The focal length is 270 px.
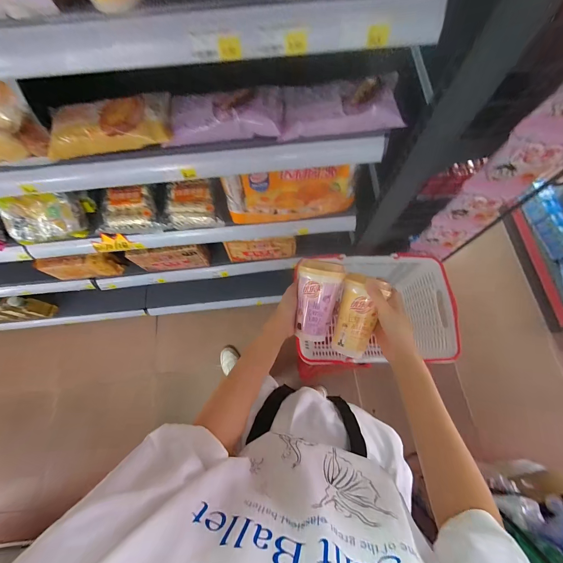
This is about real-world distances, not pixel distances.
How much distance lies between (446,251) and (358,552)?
30.52 inches

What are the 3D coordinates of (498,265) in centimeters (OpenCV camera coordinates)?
(115.0, -8.3, 144.1)

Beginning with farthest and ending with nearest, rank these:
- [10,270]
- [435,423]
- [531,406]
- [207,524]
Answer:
1. [531,406]
2. [10,270]
3. [435,423]
4. [207,524]

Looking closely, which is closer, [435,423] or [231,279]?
[435,423]

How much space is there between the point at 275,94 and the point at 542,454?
7.265ft

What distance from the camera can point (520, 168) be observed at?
48.6cm

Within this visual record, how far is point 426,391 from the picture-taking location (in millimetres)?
384

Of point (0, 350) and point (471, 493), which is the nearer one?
point (471, 493)

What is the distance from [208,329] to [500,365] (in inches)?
70.82

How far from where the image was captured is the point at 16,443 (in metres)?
1.315

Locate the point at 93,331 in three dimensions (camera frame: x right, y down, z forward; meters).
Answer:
(-0.955, 0.252, 1.380)

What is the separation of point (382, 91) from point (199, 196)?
460 millimetres

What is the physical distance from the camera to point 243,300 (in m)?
1.468

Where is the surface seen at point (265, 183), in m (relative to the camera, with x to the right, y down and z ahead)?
(-0.035, -0.209, 0.581)

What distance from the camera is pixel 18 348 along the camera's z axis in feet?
4.324

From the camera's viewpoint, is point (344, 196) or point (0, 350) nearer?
point (344, 196)

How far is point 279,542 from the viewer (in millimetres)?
227

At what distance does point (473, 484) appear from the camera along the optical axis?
13.37 inches

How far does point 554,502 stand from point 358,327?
3.398 feet

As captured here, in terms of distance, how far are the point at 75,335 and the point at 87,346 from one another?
8.3 centimetres

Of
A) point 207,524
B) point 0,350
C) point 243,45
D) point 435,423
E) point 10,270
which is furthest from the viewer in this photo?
point 0,350

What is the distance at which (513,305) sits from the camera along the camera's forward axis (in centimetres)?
145.0

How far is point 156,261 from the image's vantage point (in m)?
0.858
